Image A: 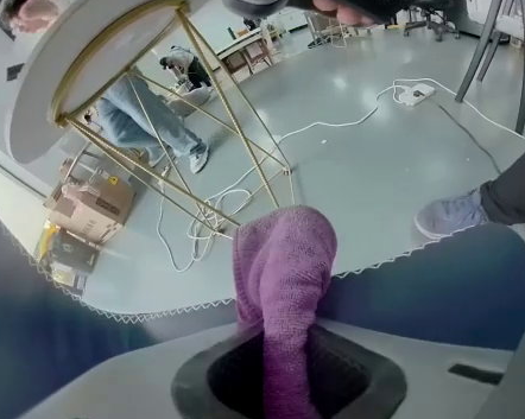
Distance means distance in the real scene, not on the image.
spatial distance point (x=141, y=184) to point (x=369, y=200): 206.4 cm.
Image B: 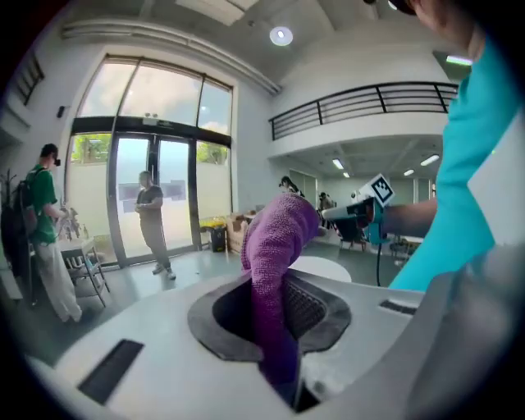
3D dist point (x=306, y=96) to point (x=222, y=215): 382.7 cm.
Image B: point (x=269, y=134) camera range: 341.4 cm.
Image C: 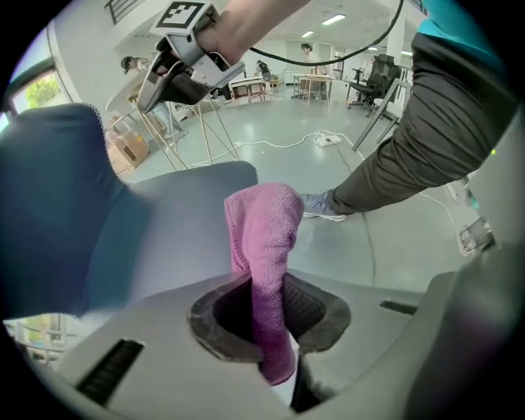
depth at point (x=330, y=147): 87.9 cm.
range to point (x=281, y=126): 114.9 cm.
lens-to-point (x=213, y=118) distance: 166.6 cm.
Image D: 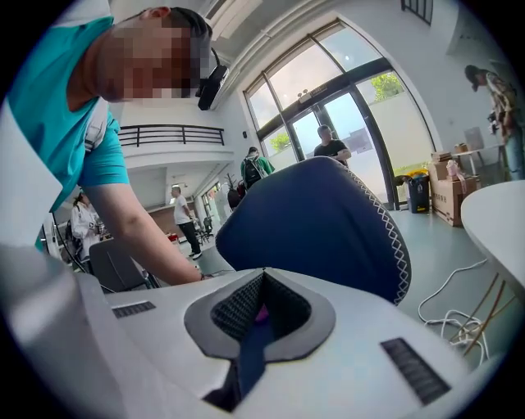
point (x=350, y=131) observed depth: 176.4 cm.
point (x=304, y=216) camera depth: 19.5 cm.
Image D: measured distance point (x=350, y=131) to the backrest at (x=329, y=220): 256.1 cm.
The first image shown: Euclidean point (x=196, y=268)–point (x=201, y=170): 69.9 cm.
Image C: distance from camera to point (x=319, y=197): 55.1 cm.
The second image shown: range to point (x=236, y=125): 265.3 cm.
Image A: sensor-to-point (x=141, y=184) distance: 175.8 cm.
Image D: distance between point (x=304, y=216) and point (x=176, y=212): 285.2 cm.
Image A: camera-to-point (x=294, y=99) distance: 113.0 cm.
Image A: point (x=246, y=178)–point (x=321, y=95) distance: 72.6 cm.
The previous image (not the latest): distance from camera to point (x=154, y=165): 110.9 cm.
